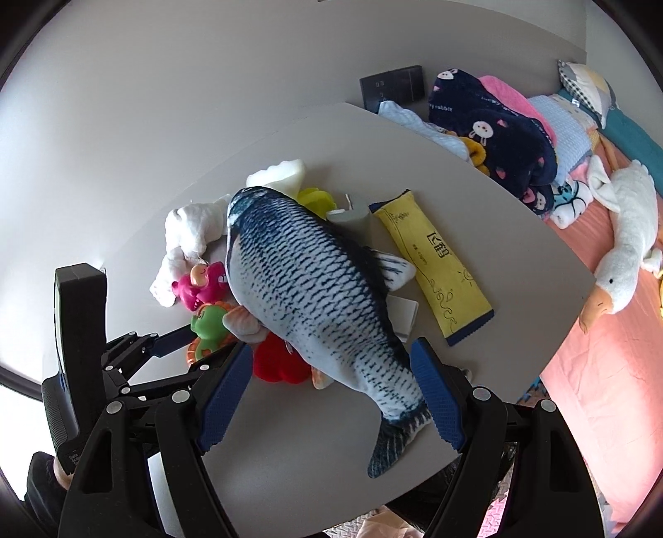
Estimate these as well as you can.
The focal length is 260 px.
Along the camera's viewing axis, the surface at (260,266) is 17 cm out.
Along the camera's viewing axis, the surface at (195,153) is 34 cm out.
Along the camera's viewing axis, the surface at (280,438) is 17 cm out.
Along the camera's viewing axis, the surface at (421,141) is 30 cm out.
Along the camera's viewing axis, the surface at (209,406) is 7 cm out.
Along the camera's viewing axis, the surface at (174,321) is 25 cm out.
